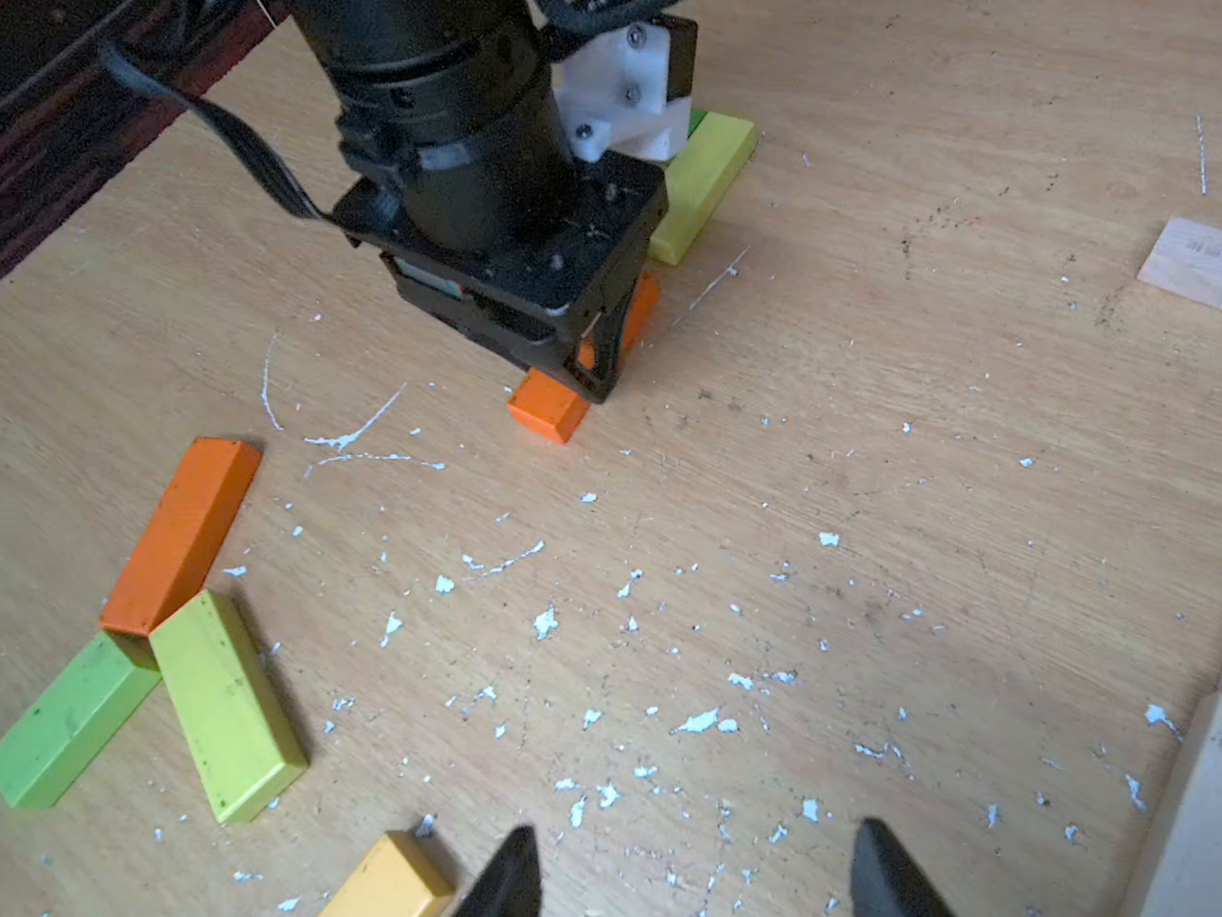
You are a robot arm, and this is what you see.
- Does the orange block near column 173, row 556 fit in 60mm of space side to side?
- Yes.
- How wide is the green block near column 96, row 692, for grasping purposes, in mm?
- 33mm.
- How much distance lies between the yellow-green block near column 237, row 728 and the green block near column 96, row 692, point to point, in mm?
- 73mm.
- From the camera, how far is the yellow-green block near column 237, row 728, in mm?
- 246mm.
